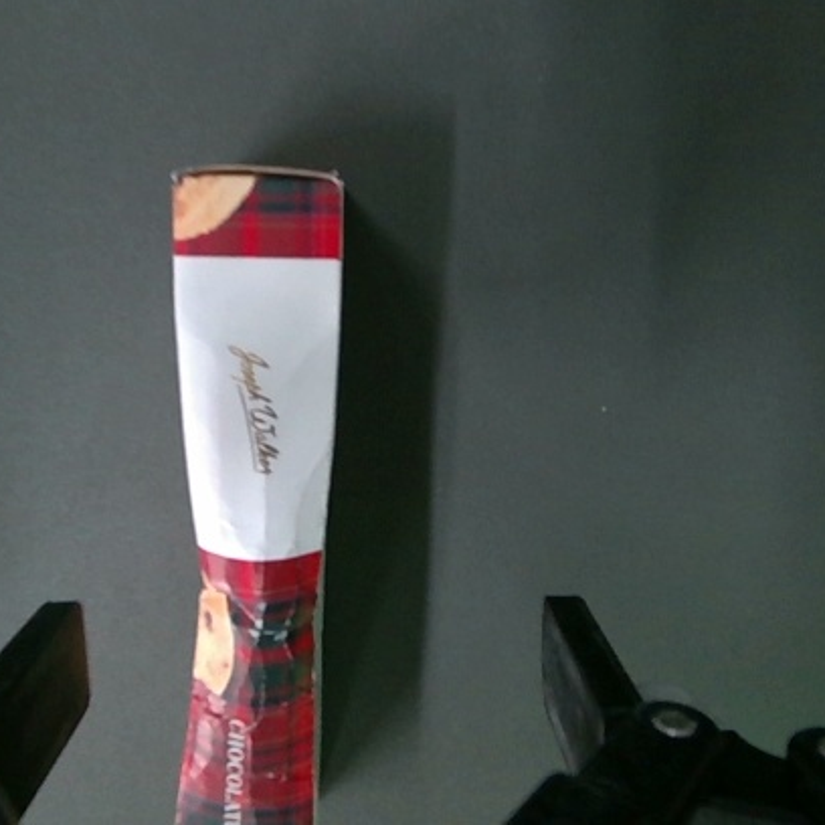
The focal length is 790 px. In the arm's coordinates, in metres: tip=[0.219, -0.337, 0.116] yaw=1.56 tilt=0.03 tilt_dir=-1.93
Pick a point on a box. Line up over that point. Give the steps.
Box: pixel (257, 522)
Where the gripper would land: (319, 541)
Gap right in the picture: about -0.014 m
Gap up in the picture: about 0.007 m
Picture right, in the arm's axes = (cos(yaw), sin(yaw)) = (cos(1.56), sin(1.56)) = (0.011, 1.000)
Picture up, in the arm's axes = (-sin(yaw), cos(yaw)) = (-1.000, 0.011)
Move = gap right * picture right + gap up * picture up = -0.014 * (0.011, 1.000) + 0.007 * (-1.000, 0.011) = (-0.007, -0.014) m
Goal = tip + move = (0.219, -0.337) + (-0.007, -0.014) = (0.212, -0.351) m
Length of the move = sqrt((-0.007)^2 + (-0.014)^2) = 0.016 m
Already lined up (within 0.02 m)? 0.016 < 0.02, so yes
